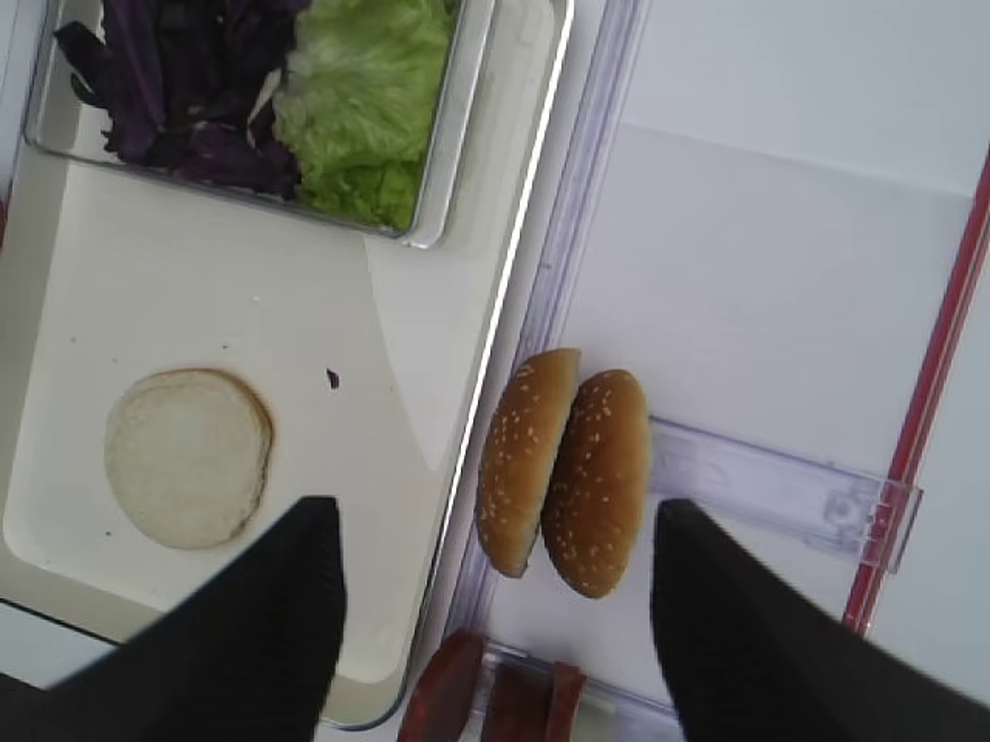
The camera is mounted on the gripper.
the lettuce at (356, 101) lateral side vs the fingertips:
left
fingertips → the tray at (135, 277):
13.3 inches
forward end effector travel left to the lettuce at (356, 101):
9.8 inches
